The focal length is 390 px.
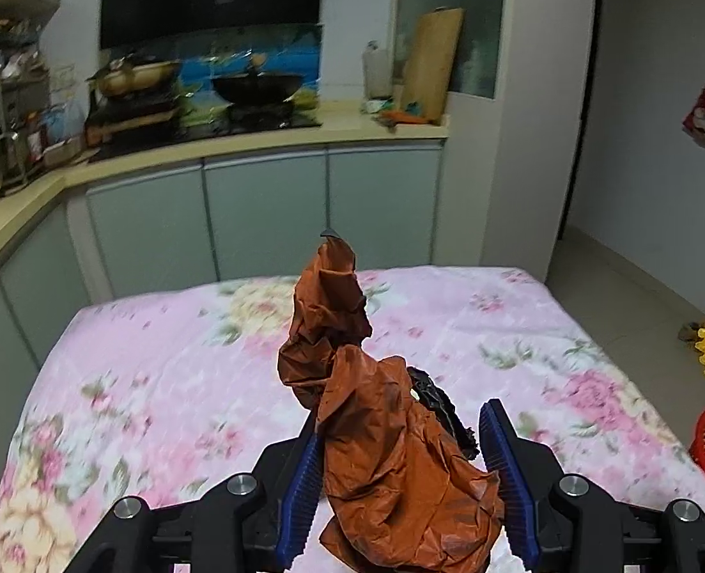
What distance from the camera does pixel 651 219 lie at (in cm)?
173.0

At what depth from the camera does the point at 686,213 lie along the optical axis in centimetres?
149.6

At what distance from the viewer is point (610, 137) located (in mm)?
1876

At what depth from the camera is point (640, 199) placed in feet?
5.841

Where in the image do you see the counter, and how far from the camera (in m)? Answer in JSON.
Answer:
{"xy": [251, 142], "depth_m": 1.035}

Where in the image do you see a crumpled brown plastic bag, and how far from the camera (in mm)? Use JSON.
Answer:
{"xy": [397, 465], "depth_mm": 83}

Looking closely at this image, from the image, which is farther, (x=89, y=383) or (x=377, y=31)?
(x=377, y=31)

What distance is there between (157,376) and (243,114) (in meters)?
1.122

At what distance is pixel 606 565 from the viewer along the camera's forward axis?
0.040 meters

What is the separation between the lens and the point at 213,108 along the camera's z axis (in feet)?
4.632

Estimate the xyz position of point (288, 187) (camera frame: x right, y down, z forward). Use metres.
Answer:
(-0.192, -0.292, 1.127)

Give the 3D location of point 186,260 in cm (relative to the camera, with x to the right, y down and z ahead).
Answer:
(-51.0, -8.4, 113.0)

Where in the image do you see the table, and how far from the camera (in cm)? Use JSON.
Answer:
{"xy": [162, 376], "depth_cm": 35.7}

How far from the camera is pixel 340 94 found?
1545mm

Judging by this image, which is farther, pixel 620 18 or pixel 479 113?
pixel 620 18

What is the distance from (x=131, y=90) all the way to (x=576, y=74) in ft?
4.386

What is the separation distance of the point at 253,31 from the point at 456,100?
86.8 centimetres

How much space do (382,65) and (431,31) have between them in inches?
14.25

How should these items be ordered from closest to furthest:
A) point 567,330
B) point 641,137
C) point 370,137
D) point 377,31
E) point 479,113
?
point 567,330, point 479,113, point 370,137, point 377,31, point 641,137

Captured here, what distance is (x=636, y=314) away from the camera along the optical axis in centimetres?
160.7
